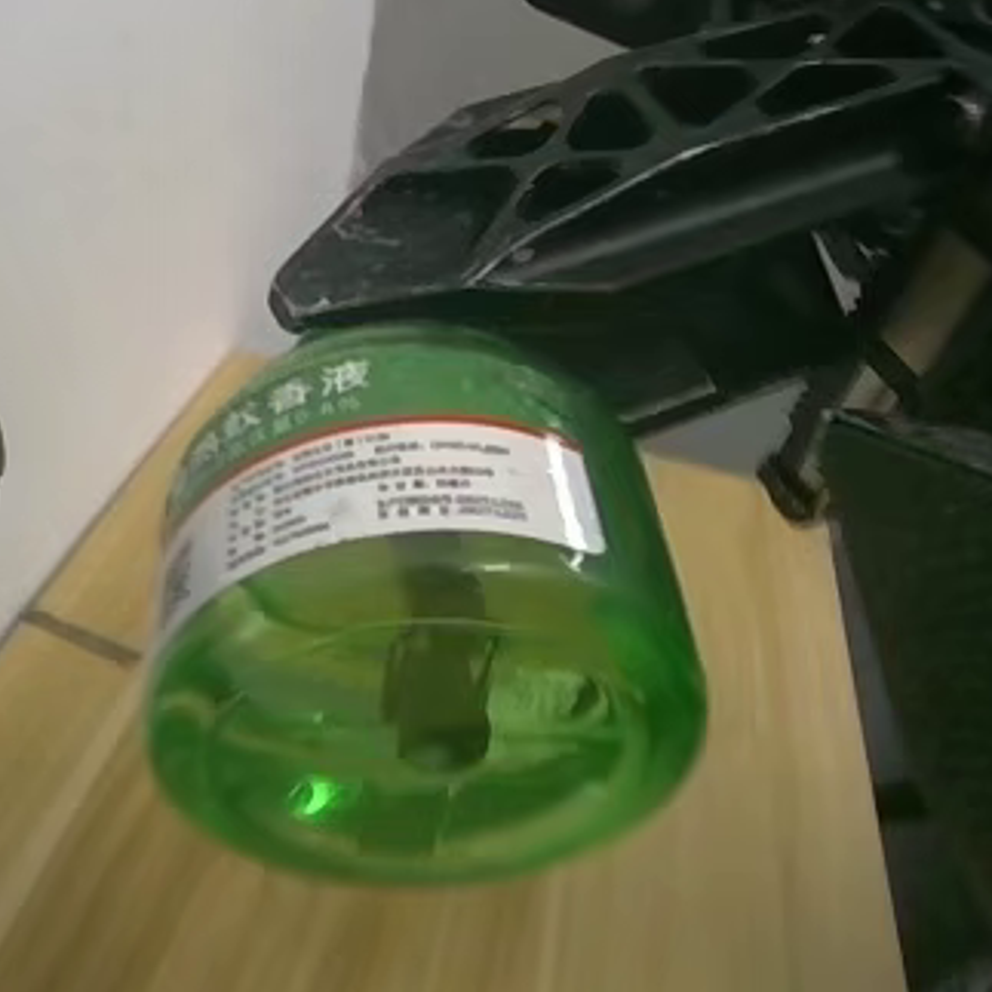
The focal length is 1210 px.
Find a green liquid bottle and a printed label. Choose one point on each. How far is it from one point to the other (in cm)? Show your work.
Green liquid bottle: at (425, 674), depth ≈ 10.0 cm
Printed label: at (379, 480), depth ≈ 9.8 cm
Offset across the image ≈ 1.7 cm
Depth offset = 10.0 - 9.8 = 0.2 cm
Total distance = √(offset across the image² + depth offset²) = √(1.7² + 0.2²) = 1.7 cm
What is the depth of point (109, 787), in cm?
36.6
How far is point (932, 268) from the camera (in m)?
0.125
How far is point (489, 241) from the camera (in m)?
0.108
